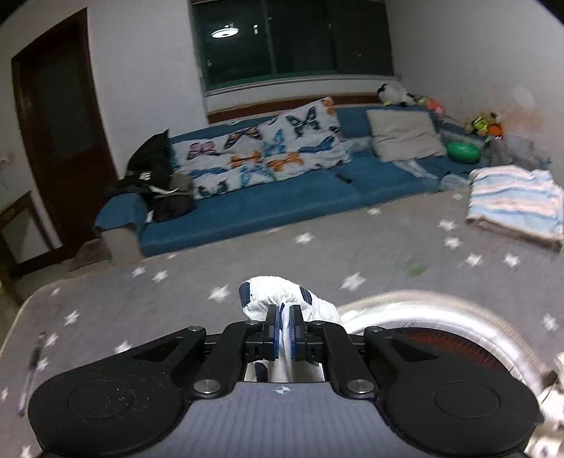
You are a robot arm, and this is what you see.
What depth does the camera see the grey star-print mat at (x=317, y=247) at? Round it. Answer in a sentence. It may not be in the frame, in which case answer 'absent'. The camera is 0.3 m from the grey star-print mat at (x=317, y=247).
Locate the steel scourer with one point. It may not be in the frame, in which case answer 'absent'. absent
